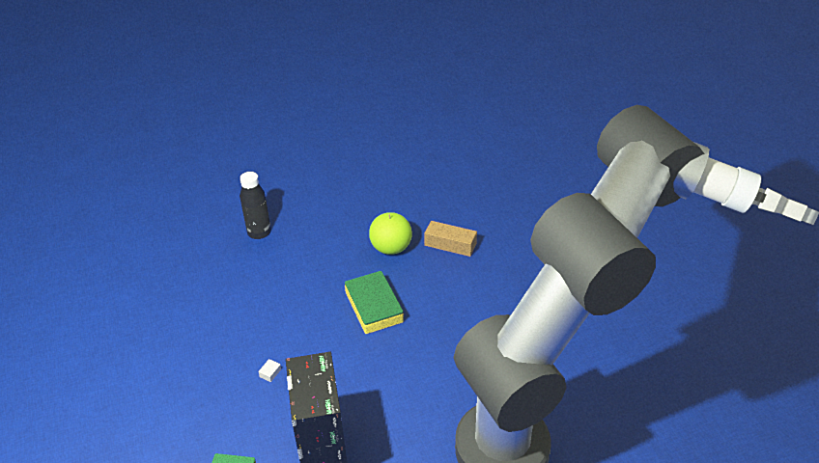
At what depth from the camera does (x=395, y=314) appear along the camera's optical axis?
4.542ft

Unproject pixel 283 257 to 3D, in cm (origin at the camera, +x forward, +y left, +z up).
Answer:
(152.9, 22.7, -4.6)

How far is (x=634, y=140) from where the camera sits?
1174 mm

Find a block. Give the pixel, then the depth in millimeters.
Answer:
[269, 370], 1321 millimeters

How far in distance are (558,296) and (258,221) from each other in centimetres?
70.1

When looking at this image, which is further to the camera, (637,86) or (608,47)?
(608,47)

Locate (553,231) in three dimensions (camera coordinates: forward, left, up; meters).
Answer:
(1.006, -0.171, -0.001)

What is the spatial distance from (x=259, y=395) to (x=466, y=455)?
0.340 m

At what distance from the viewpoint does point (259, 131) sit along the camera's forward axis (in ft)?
5.963

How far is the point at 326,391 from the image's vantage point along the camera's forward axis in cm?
110.8

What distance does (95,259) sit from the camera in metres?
1.535

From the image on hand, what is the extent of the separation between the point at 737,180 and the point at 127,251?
104.5 cm

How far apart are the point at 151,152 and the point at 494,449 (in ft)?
3.311

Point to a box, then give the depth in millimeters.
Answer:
(450, 238), 1508 millimeters

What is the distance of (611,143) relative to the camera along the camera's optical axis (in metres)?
1.202

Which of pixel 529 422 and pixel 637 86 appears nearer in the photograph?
pixel 529 422

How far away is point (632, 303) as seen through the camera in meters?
1.425

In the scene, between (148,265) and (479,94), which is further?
(479,94)

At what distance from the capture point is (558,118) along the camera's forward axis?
1828 millimetres
